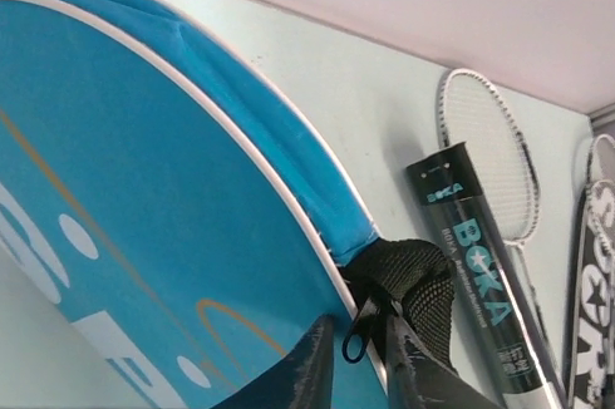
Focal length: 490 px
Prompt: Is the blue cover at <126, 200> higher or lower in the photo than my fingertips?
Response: higher

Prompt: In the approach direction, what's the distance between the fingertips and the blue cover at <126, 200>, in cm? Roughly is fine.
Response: 4 centimetres

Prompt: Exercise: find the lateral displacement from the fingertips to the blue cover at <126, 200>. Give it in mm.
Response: left 78 millimetres

